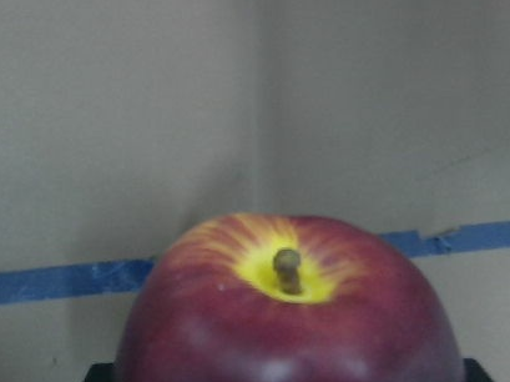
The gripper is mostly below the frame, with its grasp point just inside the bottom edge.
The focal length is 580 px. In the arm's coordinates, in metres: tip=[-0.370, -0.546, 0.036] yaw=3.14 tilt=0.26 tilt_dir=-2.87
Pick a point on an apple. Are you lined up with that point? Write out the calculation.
Apple: at (286, 342)
Going straight down, the gripper lands at: (280, 378)
Gap right in the image ≈ -0.008 m
Gap up in the image ≈ 0.020 m
Image right, in the arm's axes = (cos(yaw), sin(yaw)) = (cos(3.14), sin(3.14)) = (-1.000, 0.002)
Image up, in the arm's axes = (-sin(yaw), cos(yaw)) = (-0.002, -1.000)
Move = gap right × image right + gap up × image up = -0.008 × (-1.000, 0.002) + 0.020 × (-0.002, -1.000) = (0.008, -0.020) m
Target = tip + move = (-0.370, -0.546) + (0.008, -0.020) = (-0.362, -0.566) m
Length of the move = √(0.008² + (-0.020)²) = 0.022 m
Lined up (within 0.02 m)? 0.022 ≥ 0.02, so no
